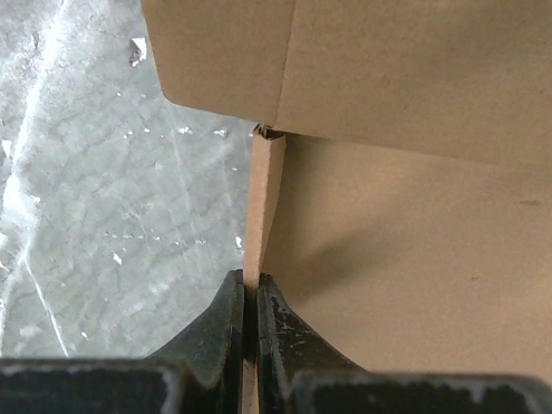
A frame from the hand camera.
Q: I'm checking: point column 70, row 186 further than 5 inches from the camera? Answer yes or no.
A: yes
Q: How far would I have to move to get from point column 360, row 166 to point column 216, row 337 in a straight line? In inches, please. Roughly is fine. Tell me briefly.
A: Straight line: 3 inches.
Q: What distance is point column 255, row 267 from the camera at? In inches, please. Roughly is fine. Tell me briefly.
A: It's about 5 inches away.
